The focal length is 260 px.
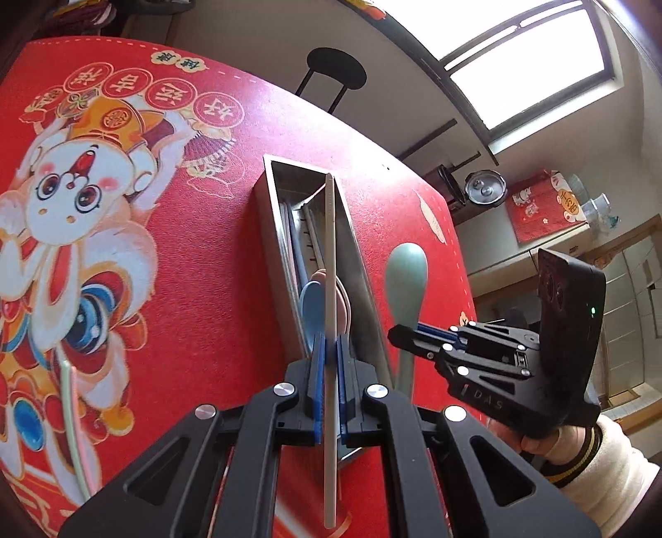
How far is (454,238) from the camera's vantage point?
590 millimetres

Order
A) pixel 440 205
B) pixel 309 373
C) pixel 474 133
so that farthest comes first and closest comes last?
pixel 474 133 → pixel 440 205 → pixel 309 373

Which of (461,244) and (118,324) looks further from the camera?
(461,244)

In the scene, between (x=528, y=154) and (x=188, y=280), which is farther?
(x=528, y=154)

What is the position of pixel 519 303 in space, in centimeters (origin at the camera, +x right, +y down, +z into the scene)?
(250.9, 37.3, 265.5)

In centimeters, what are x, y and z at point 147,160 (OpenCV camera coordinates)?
(-17.4, -11.1, 18.1)

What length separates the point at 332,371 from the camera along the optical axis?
0.394ft

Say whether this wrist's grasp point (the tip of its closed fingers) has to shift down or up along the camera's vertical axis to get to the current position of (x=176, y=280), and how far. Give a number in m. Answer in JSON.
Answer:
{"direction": "up", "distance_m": 0.031}

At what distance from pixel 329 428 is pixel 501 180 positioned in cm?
160.6

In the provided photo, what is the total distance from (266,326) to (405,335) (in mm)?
116

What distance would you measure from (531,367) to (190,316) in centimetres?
25.3

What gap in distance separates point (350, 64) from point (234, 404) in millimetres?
955

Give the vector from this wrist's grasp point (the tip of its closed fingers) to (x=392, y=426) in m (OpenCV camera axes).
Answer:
(0.018, 0.007, -0.070)

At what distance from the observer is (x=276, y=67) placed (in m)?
0.805

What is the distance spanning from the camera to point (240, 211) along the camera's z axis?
9.19 inches

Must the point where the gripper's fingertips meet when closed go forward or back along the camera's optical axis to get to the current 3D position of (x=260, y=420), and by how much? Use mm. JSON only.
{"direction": "back", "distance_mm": 68}

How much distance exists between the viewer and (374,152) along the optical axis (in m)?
0.469

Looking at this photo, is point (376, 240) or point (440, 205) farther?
point (440, 205)

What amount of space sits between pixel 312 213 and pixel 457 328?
201 mm

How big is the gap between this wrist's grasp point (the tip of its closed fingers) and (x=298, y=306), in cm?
6.6

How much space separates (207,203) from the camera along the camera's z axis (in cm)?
21.4

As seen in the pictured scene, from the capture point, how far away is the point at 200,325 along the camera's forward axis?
17.7cm

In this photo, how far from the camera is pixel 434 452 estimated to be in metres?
0.059

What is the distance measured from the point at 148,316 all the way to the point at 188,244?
69mm

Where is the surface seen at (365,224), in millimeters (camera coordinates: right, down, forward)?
(51, -72, 355)

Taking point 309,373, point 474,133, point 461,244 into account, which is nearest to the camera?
point 309,373

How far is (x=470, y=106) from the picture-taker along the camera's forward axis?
111.2 centimetres
